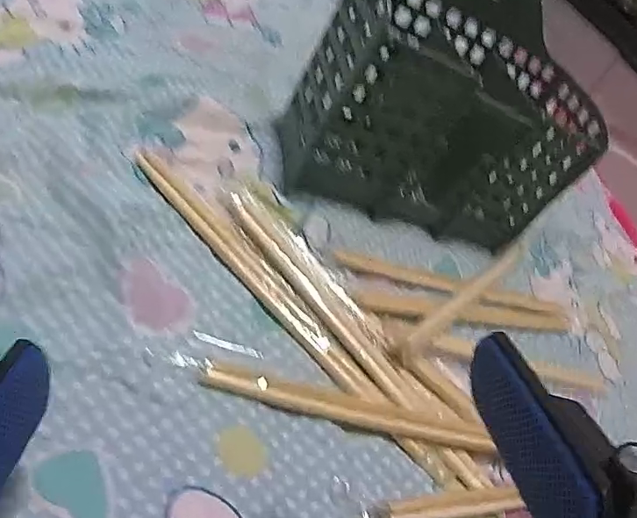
| pixel 267,207 rearward offset from pixel 433,479 | 50 millimetres |
| pixel 23,22 or pixel 88,347 nearer camera | pixel 88,347 |
| Euclidean distance pixel 233,369 to pixel 60,182 | 113 millimetres |
| depth difference (pixel 485,183 farther than pixel 60,182) | 100 millimetres |
| pixel 233,369 z distance from camera | 209 millimetres |
| 3D distance between pixel 485,183 and pixel 267,207 | 139 millimetres |
| measured distance pixel 23,22 to pixel 433,479 | 341 millimetres |
